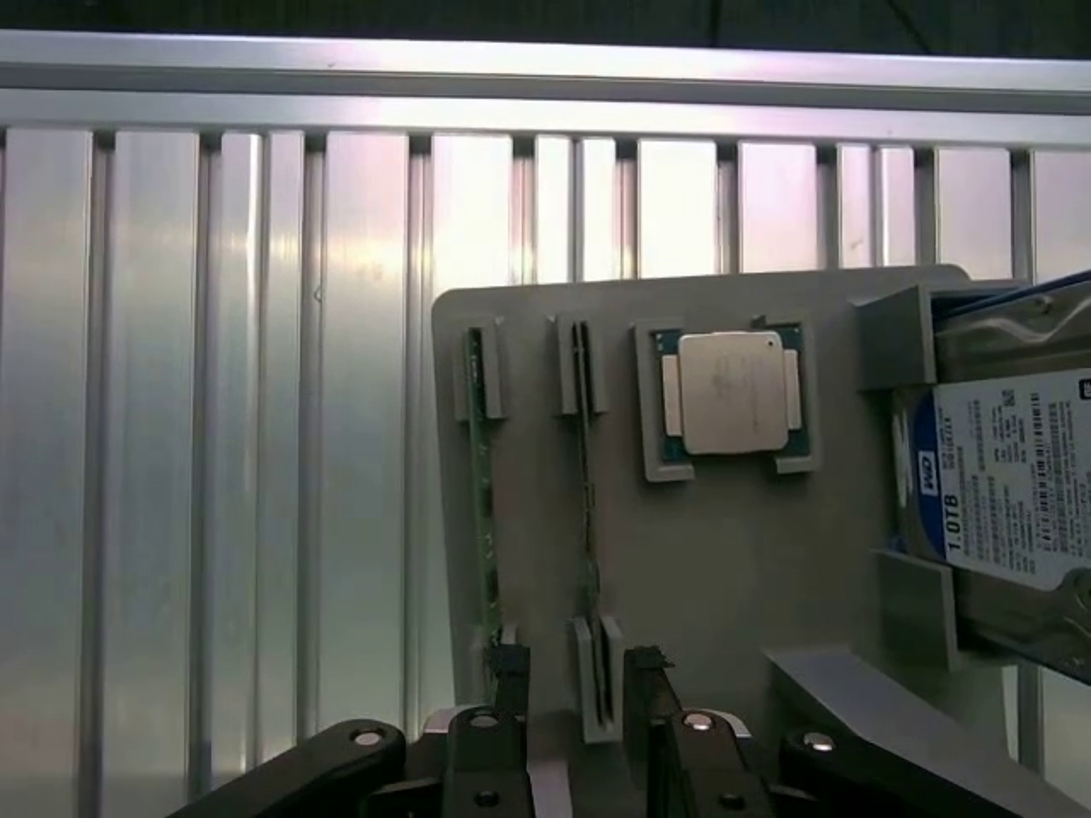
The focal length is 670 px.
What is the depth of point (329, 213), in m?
0.252
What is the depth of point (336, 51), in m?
0.253
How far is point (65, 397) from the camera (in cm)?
24.5
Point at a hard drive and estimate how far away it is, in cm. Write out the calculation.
Pixel: (991, 442)
Edges: (992, 299), (992, 645)
Apparent size = 645 - 299 = 346 px
Physical size: about 10.3 cm
Depth = focal length * physical size / apparent size = 670 * 10.3 / 346 = 19.9 cm
